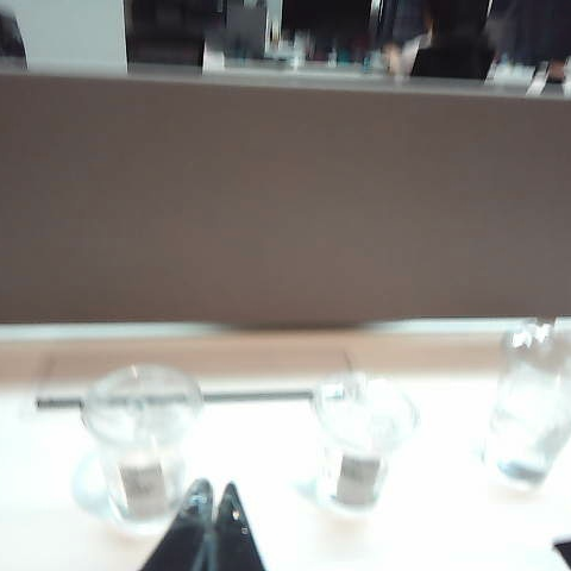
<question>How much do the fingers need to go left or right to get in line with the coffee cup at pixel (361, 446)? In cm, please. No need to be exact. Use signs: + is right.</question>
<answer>+8</answer>
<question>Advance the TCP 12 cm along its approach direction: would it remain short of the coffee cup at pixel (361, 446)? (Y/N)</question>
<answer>Y.</answer>
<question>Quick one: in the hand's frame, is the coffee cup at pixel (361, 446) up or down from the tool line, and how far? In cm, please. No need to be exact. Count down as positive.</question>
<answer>+25</answer>
